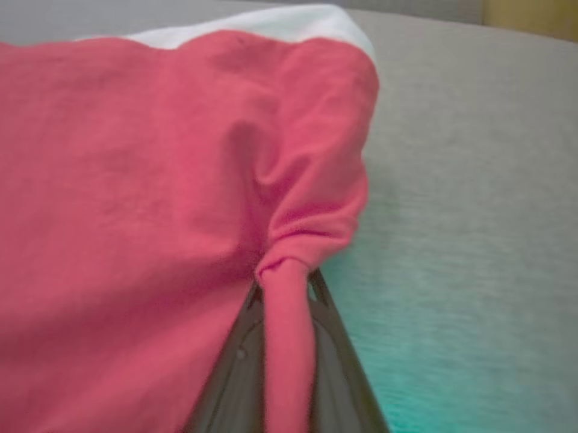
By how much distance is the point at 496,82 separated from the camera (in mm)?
188

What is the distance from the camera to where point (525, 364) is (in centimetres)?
9.9

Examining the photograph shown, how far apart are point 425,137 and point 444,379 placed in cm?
11.2

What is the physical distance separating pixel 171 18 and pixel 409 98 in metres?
0.167

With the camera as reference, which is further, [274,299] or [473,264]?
[473,264]

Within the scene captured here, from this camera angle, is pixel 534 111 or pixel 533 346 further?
pixel 534 111

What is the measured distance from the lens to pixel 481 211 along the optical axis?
131 mm

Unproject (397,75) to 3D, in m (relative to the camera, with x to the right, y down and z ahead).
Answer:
(0.064, -0.084, 0.183)

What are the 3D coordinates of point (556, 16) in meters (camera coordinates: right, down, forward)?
(0.304, -0.228, 0.340)

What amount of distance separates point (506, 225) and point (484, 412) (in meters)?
0.077

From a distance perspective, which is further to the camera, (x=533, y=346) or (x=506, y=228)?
(x=506, y=228)

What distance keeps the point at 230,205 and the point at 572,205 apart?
158 mm

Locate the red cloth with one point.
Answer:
(80,211)

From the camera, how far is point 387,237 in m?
0.120

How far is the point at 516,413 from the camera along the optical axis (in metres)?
0.090

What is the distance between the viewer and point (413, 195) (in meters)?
0.132

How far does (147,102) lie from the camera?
12.1cm

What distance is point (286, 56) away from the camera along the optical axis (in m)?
0.109
